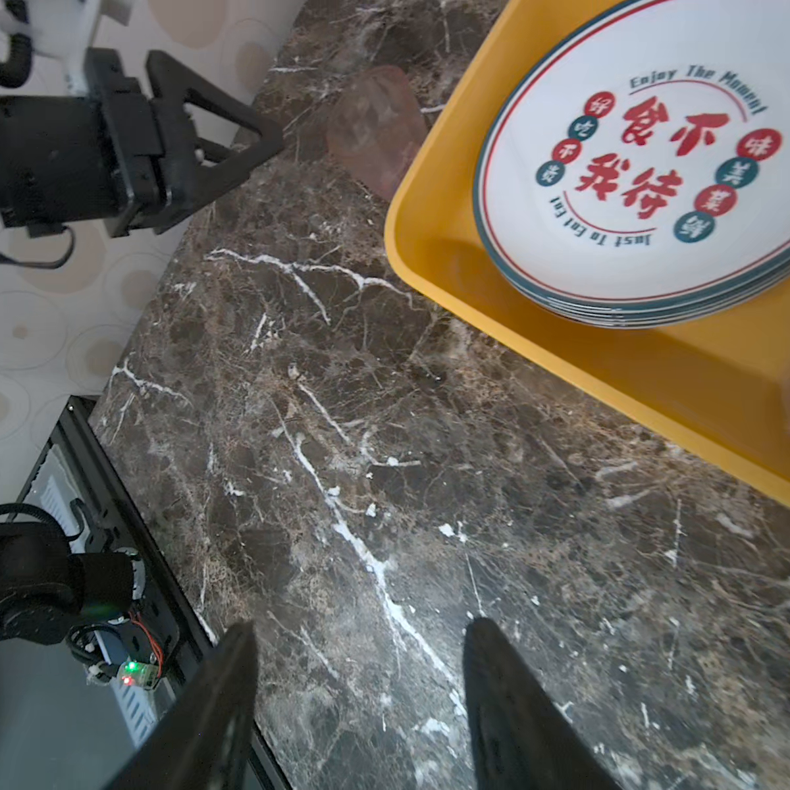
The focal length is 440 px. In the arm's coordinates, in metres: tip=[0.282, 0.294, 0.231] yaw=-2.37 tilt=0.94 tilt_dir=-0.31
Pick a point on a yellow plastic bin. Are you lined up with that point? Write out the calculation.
Yellow plastic bin: pixel (692, 376)
Where the gripper would land if lowered straight down: (550, 581)
Offset right in the image: about 0.091 m
Offset up in the image: about 0.104 m
Image right, in the arm's axes = (cos(yaw), sin(yaw)) = (cos(-2.37), sin(-2.37)) = (-0.717, -0.697)
Image up, in the arm's axes = (-sin(yaw), cos(yaw)) = (0.697, -0.717)
Move = offset right * image right + offset up * image up = 0.091 * (-0.717, -0.697) + 0.104 * (0.697, -0.717) = (0.007, -0.138) m
New position = tip + move = (0.282, 0.294) + (0.007, -0.138) = (0.289, 0.156) m
Distance to move = sqrt(0.007^2 + (-0.138)^2) = 0.138 m
Lined up (within 0.02 m)? 0.138 >= 0.02, so no
